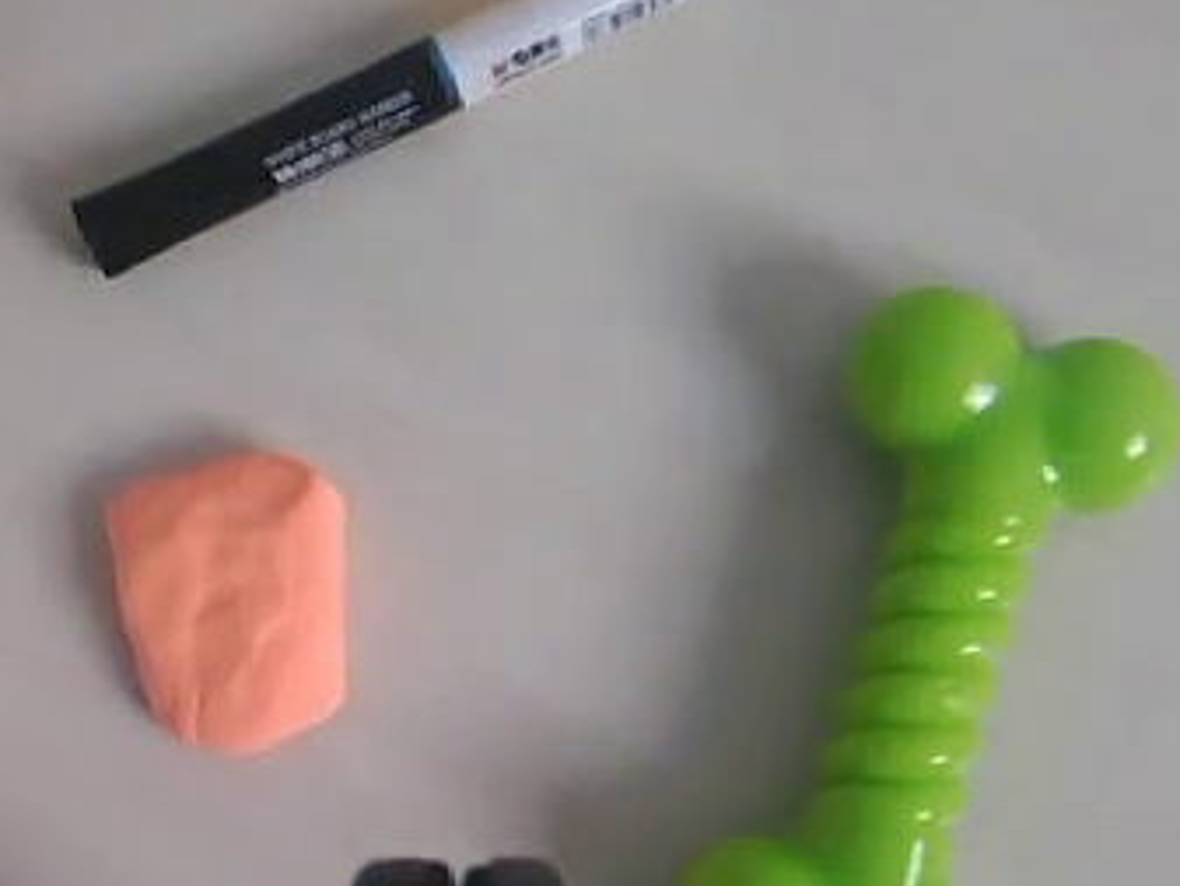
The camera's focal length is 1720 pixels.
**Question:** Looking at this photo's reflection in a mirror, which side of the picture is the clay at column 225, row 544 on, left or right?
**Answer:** right

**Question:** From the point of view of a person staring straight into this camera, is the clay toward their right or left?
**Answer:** right

